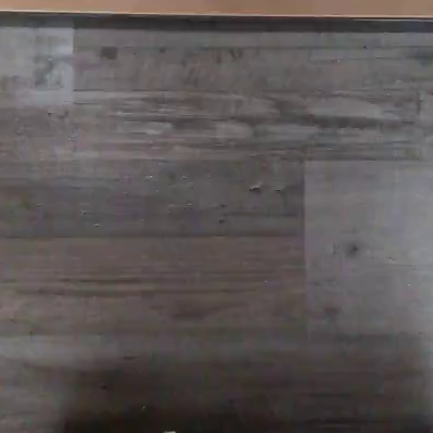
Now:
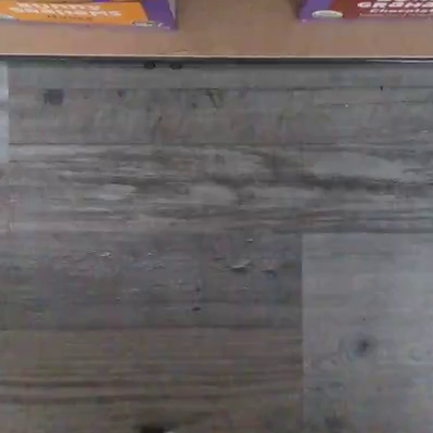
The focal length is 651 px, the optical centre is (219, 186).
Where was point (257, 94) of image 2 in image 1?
[269, 52]
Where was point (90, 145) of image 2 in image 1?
[137, 91]
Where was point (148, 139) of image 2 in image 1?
[182, 86]
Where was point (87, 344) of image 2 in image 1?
[134, 249]
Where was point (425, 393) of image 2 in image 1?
[402, 286]
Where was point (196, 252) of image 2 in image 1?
[221, 175]
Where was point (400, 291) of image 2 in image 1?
[382, 206]
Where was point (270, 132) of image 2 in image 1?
[279, 82]
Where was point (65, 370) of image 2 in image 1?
[116, 269]
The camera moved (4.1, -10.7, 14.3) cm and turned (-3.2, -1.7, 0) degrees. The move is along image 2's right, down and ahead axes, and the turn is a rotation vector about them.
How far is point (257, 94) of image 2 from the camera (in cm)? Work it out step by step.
In image 1: (269, 52)
Lens distortion: small
Corrected for the turn = (269, 52) rotated by (3.2, 1.7, 0) degrees = (289, 13)
Parallax in y = 13 - 94 = -81 px
Pixels from centre = 13 - 186 = -173 px
Depth = (focal length * move down - pixels from centre * move ahead) / parallax = (651 * (-10.7) - (-173) * 14.3) / (-81) = (-6965.7 - (-2473.9)) / (-81) = -4491.8 / (-81) = 55.5 cm
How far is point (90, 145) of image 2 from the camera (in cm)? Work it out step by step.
In image 1: (137, 91)
Lens distortion: small
Corrected for the turn = (137, 91) rotated by (3.2, 1.7, 0) degrees = (156, 54)
Parallax in y = 54 - 145 = -91 px
Pixels from centre = 54 - 186 = -132 px
Depth = (focal length * move down - pixels from centre * move ahead) / parallax = (651 * (-10.7) - (-132) * 14.3) / (-91) = (-6965.7 - (-1887.6)) / (-91) = -5078.1 / (-91) = 55.8 cm
